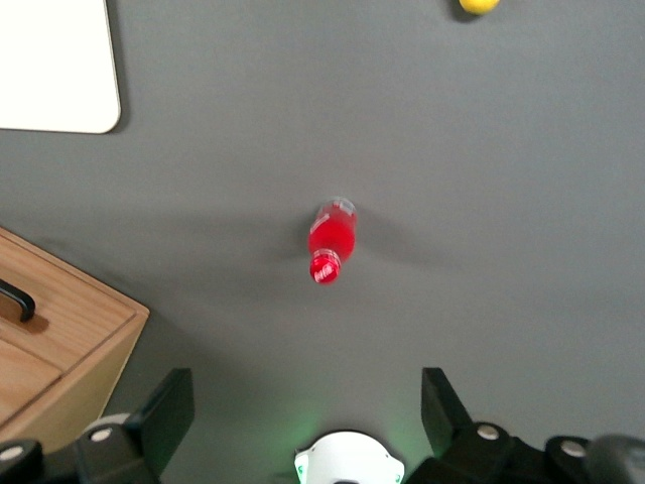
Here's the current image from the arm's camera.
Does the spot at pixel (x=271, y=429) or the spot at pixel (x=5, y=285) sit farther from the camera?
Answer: The spot at pixel (x=271, y=429) sits farther back.
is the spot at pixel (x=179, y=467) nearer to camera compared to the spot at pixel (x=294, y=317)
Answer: no
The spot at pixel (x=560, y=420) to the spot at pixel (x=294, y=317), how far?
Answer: roughly 45.7 cm
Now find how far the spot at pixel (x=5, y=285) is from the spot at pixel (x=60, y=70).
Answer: It comes to 27.5 cm.
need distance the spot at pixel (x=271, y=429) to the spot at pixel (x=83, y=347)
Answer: They're about 33.4 cm apart.
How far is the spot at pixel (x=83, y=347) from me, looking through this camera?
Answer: Around 47.7 cm.
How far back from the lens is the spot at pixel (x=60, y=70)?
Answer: The depth is 48.6 cm.
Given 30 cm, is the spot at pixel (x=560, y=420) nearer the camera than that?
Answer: no
